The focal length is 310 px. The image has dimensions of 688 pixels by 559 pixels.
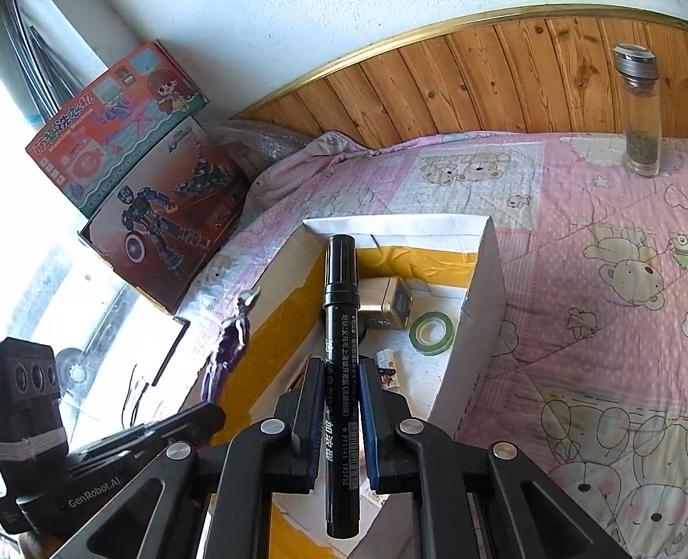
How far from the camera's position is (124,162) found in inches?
22.93

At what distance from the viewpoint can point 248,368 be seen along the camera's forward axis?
32.6cm

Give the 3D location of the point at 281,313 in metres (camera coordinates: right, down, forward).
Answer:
(-0.072, 0.040, 0.349)

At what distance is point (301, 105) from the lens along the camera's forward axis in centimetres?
64.1

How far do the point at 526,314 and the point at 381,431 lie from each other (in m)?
0.262

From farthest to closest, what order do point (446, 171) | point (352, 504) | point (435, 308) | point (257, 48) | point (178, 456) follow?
point (257, 48) > point (446, 171) > point (435, 308) > point (352, 504) > point (178, 456)

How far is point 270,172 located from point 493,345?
642 millimetres

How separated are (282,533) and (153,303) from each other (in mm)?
664

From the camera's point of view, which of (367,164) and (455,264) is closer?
(455,264)

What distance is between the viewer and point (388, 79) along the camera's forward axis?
1.644 feet

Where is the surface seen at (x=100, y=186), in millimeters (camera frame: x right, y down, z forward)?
(-586, -231, 544)

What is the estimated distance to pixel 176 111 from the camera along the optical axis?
2.173 ft

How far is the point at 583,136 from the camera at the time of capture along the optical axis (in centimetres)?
36.0

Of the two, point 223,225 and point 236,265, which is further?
point 223,225

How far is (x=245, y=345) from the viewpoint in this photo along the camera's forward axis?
0.629ft

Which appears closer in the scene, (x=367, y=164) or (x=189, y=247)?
(x=367, y=164)

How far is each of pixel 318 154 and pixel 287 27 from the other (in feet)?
1.049

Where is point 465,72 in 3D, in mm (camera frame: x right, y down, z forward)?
(213, -364, 417)

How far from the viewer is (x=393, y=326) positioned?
0.334 metres

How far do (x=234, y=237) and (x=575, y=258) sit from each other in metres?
0.706

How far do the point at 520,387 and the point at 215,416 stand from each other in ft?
0.817

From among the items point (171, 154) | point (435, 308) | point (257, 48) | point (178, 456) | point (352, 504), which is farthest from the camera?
point (171, 154)

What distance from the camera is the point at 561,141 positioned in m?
0.381
